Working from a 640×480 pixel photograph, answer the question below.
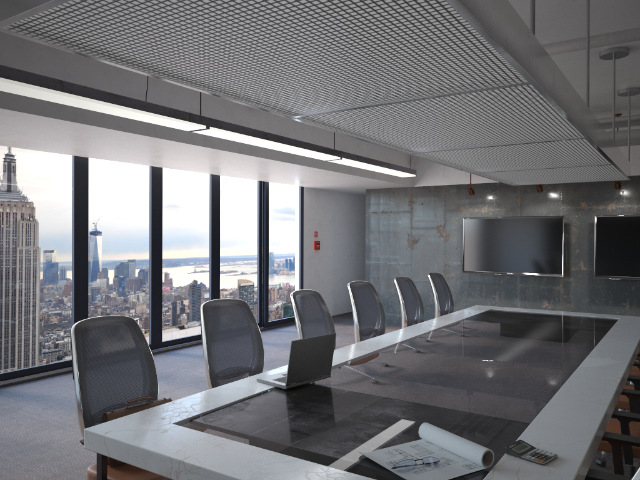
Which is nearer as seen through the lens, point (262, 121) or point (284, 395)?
point (284, 395)

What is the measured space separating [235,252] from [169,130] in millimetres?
3876

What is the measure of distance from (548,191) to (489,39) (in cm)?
761

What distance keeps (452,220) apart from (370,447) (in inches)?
310

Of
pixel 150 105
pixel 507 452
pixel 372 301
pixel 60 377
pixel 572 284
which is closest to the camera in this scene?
pixel 507 452

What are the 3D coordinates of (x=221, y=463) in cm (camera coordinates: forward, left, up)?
(209, 37, -84)

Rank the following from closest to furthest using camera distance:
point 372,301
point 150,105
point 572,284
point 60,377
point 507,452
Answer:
point 507,452 < point 150,105 < point 372,301 < point 60,377 < point 572,284

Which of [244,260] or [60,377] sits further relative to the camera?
[244,260]

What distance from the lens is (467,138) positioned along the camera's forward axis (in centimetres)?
395

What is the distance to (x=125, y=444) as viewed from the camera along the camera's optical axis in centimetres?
230

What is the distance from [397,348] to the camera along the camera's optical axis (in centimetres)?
429

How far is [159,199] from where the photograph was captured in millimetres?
7709

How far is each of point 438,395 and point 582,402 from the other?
73 centimetres

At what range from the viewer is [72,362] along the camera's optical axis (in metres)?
2.80

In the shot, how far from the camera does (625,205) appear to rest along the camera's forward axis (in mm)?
8289

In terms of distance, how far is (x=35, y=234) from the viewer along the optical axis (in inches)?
247

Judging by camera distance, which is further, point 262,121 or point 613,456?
point 262,121

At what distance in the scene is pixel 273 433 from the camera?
7.95ft

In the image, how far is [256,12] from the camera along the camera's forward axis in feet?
5.75

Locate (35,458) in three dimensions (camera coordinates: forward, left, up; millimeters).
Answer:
(4007, 2058, -1579)

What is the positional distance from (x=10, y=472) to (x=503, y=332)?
405 cm

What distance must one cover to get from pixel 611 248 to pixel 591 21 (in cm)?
477

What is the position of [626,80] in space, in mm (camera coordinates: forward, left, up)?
(6119, -3384, 1763)
